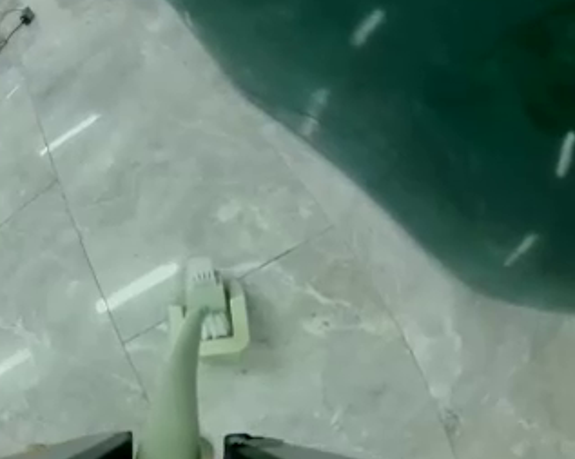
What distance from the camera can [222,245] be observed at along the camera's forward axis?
17.25 inches

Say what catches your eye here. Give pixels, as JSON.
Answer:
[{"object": "dark green bathtub", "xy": [414, 60]}]

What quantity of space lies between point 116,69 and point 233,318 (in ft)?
2.330

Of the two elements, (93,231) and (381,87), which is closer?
(381,87)

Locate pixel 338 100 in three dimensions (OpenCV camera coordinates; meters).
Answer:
(0.073, -0.169, 0.381)

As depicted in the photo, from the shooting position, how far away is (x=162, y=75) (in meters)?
0.594

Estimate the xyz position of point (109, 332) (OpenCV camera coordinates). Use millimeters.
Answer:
(-285, 164, 358)

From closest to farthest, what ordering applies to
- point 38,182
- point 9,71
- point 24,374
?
point 24,374
point 38,182
point 9,71

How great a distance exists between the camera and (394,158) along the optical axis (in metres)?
0.390

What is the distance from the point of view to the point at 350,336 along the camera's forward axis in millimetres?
407

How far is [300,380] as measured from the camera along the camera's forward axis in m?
0.374

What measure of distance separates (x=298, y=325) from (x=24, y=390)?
20.84 inches

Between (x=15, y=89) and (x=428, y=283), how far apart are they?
1.220 metres

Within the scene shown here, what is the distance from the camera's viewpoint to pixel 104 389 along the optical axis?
32.0 cm

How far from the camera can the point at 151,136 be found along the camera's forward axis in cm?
51.6

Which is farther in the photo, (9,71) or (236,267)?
(9,71)

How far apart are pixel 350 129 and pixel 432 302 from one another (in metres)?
0.285

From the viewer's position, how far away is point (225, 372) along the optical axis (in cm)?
36.3
